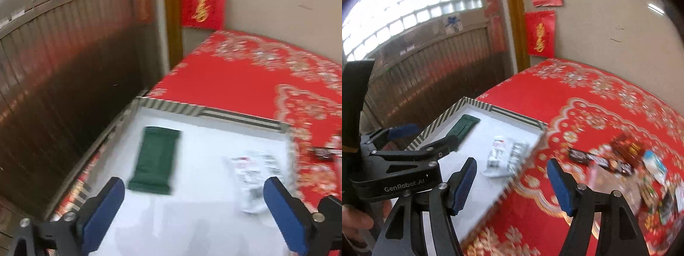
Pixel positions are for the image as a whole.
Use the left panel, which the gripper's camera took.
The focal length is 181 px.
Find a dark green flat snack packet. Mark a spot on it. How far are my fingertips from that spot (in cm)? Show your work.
Where the fingertips would meet: pixel (192, 174), depth ≈ 13.1 cm
Dark green flat snack packet: pixel (156, 159), depth ≈ 21.4 cm
Ahead = object depth - fingertip depth = 21.4 - 13.1 = 8.3 cm
Right of the fingertips ≈ -4.4 cm
Down from the fingertips ≈ 0.4 cm
Straight-line distance = √(ahead² + right² + down²) = √(8.3² + (-4.4)² + 0.4²) = 9.4 cm
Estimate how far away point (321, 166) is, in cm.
21.4
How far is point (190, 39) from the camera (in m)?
0.688
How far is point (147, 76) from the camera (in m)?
0.668
